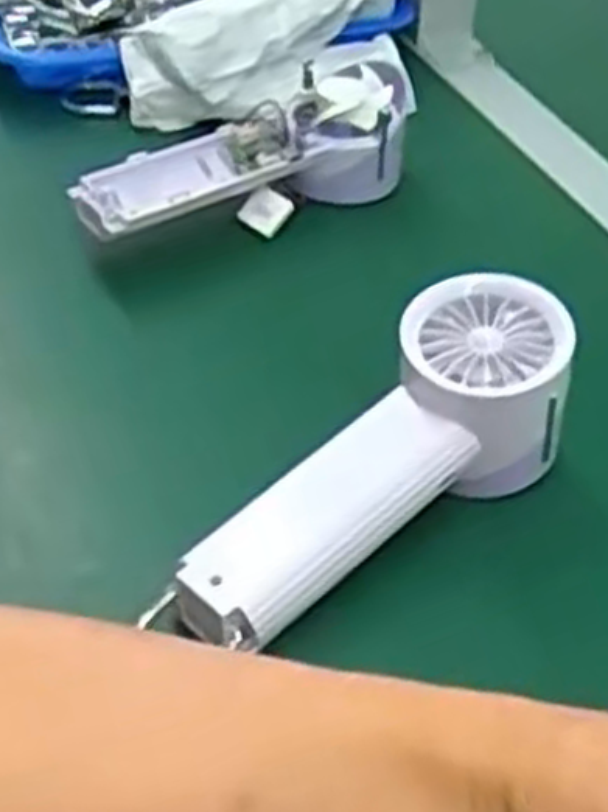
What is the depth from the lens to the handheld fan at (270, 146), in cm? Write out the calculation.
Edge pixels: (95, 243), (410, 78)
True size parallel to the image plane ≈ 17.4 cm
Size in the image = sqrt((410 - 95)^2 + (243 - 78)^2) = 356 px
Focal length ≈ 1190 px
Depth = focal length * true size / size in the image = 1190 * 17.4 / 356 = 58.2 cm
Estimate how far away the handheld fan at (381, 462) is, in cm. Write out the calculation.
Edge pixels: (549, 291), (229, 650)
True size parallel to the image plane ≈ 17.4 cm
Size in the image = sqrt((549 - 229)^2 + (650 - 291)^2) = 481 px
Depth = focal length * true size / size in the image = 1190 * 17.4 / 481 = 43.0 cm
